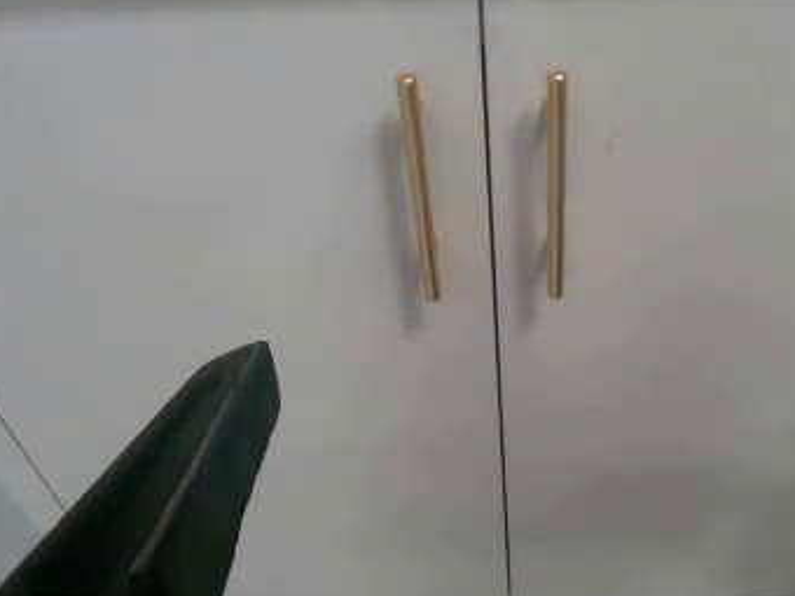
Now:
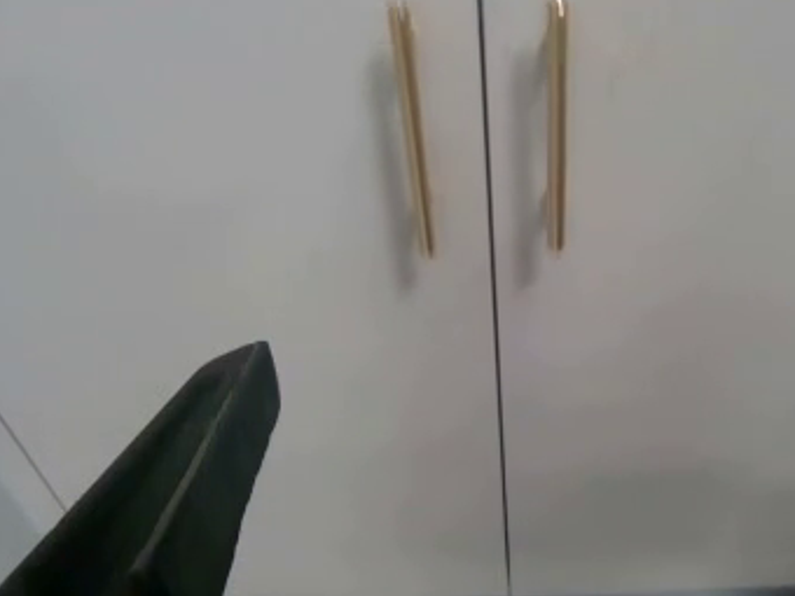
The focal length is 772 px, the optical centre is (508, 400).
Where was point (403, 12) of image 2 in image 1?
[411, 86]
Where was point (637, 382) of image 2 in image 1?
[633, 411]
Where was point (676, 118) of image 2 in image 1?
[669, 171]
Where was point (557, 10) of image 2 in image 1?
[557, 80]
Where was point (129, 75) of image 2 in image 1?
[153, 135]
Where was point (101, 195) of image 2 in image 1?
[124, 242]
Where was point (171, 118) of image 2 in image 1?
[192, 172]
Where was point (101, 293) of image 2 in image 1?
[122, 331]
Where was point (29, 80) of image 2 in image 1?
[58, 139]
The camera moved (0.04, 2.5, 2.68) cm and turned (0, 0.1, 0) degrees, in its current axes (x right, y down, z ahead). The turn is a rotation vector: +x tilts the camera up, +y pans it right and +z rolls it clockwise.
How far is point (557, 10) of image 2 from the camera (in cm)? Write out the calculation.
Match in image 1: (557, 80)
Lens distortion: small
With the camera's turn undone = (557, 80) rotated by (0, -0.1, 0) degrees = (556, 80)
Disparity in y = 80 − 10 = 70 px
Pixels from centre = 80 − 400 = -320 px
Depth = (focal length × move down − pixels from centre × move ahead) ÷ disparity = (772 × 2.5 − (-320) × 2.68) ÷ 70 = (1930 − (-857.6)) ÷ 70 = 2787.6 ÷ 70 = 39.8 cm
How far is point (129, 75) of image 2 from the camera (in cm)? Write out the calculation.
Match in image 1: (153, 135)
Lens distortion: small
With the camera's turn undone = (153, 135) rotated by (0, -0.1, 0) degrees = (151, 135)
Disparity in y = 135 − 75 = 60 px
Pixels from centre = 135 − 400 = -265 px
Depth = (focal length × move down − pixels from centre × move ahead) ÷ disparity = (772 × 2.5 − (-265) × 2.68) ÷ 60 = (1930 − (-710.2)) ÷ 60 = 2640.2 ÷ 60 = 44.0 cm
